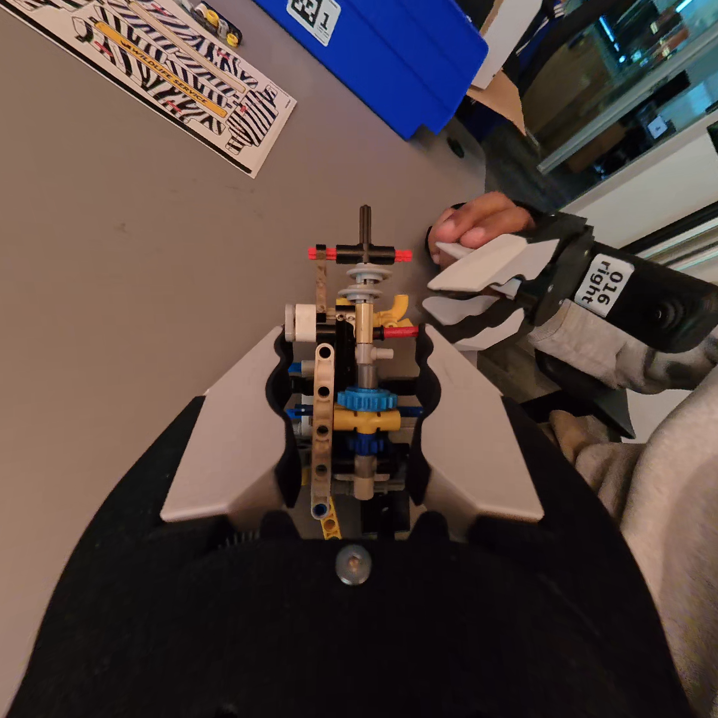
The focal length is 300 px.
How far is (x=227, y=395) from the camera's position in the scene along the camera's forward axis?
0.09 metres

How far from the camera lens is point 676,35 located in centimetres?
330.1

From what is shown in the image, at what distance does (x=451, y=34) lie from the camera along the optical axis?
25.2 centimetres

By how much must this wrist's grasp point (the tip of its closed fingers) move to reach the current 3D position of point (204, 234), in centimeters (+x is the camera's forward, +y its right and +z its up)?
(2.1, -8.9, 5.7)

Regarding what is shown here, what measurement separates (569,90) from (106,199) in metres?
4.73

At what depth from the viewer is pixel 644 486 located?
9.64 inches

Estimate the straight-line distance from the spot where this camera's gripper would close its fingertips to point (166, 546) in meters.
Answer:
0.11

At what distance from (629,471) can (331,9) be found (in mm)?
486

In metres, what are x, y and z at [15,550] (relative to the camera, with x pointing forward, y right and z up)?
(0.101, -0.115, -0.064)

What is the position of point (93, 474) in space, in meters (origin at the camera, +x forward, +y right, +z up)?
(0.117, -0.103, -0.045)

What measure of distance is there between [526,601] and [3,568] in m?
0.15

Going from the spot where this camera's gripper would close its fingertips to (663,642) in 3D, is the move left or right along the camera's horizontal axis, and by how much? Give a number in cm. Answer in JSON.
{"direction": "right", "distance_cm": 4.6}

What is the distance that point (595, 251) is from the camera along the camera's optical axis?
0.751 feet

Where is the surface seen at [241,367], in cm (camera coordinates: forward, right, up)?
(10.4, -4.1, -0.3)

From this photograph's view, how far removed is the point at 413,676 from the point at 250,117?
0.970 feet

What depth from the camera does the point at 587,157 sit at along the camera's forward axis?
347.0 centimetres

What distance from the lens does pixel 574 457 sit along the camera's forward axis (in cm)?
35.0

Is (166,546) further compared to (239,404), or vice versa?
(239,404)

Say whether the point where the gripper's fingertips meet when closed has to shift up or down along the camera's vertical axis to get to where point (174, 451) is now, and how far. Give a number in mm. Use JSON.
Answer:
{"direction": "down", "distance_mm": 37}

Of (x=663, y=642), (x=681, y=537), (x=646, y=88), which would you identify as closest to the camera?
(x=663, y=642)

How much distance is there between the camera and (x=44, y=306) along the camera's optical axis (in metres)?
0.12

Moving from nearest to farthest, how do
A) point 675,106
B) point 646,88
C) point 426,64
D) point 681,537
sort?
point 681,537, point 426,64, point 646,88, point 675,106

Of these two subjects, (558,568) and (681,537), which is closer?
(558,568)

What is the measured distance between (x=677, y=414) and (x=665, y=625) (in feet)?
0.52

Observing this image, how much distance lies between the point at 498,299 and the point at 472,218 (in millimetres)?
64

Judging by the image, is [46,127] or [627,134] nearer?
[46,127]

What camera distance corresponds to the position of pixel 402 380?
13.4 centimetres
